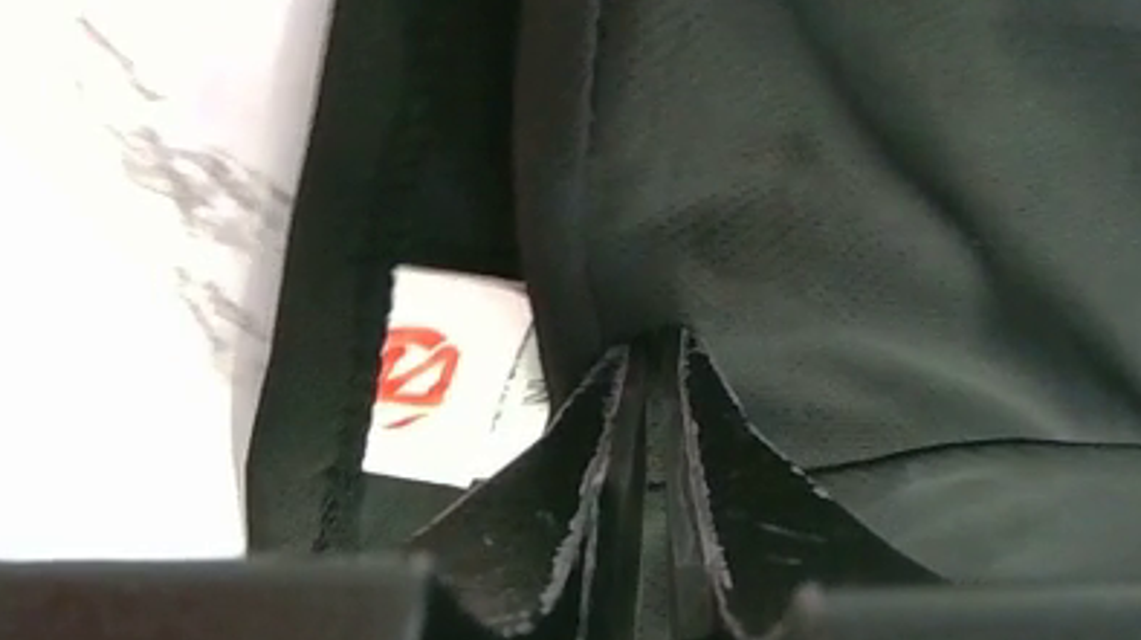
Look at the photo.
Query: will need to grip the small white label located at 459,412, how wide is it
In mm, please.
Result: About 22 millimetres.
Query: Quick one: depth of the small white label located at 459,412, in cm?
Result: 14.7 centimetres.
